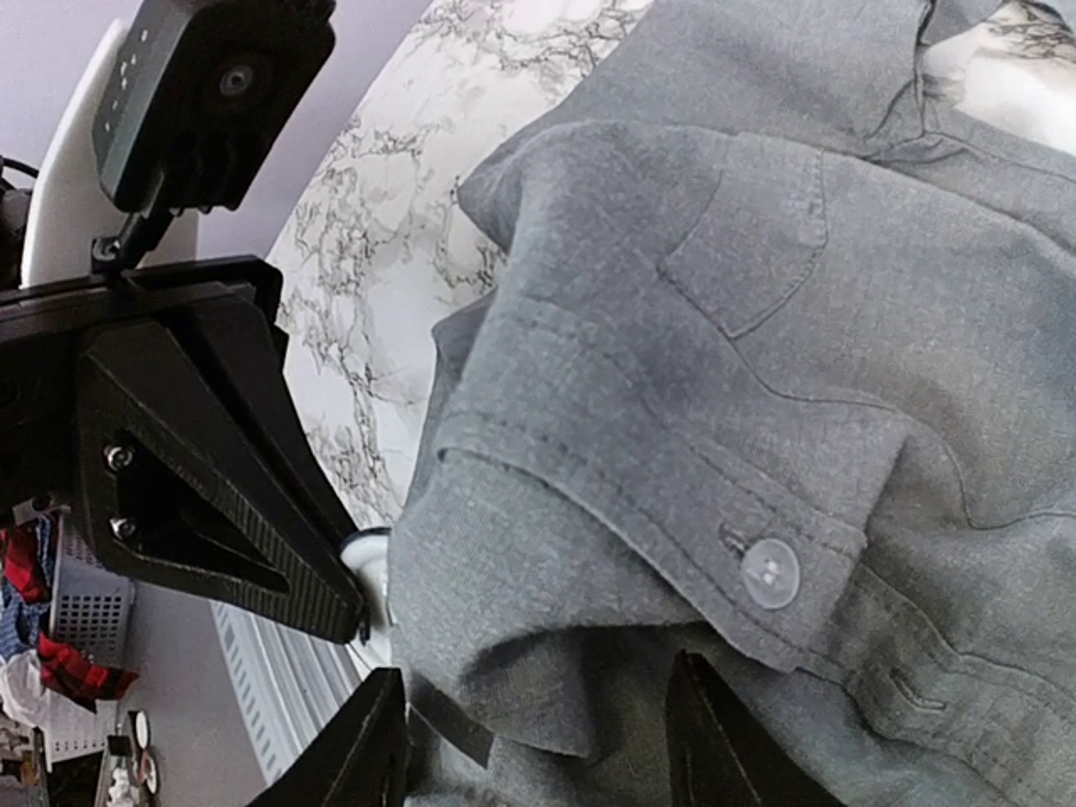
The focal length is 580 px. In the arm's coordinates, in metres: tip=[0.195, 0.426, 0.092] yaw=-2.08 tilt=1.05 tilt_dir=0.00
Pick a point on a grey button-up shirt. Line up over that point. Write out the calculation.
Grey button-up shirt: at (708, 269)
Where the gripper would land: (531, 693)
Gap right in the image: about 0.030 m
Gap up in the image: about 0.097 m
Image right, in the arm's axes = (cos(yaw), sin(yaw)) = (cos(-2.08), sin(-2.08)) = (-0.487, -0.873)
Image up, in the arm's axes = (-sin(yaw), cos(yaw)) = (0.873, -0.487)
Move = gap right * image right + gap up * image up = 0.030 * (-0.487, -0.873) + 0.097 * (0.873, -0.487) = (0.070, -0.073) m
New position = tip + move = (0.195, 0.426) + (0.070, -0.073) = (0.265, 0.353) m
Length of the move = sqrt(0.070^2 + (-0.073)^2) = 0.101 m
Lined up to begin with (within 0.02 m)? 0.101 >= 0.02, so no
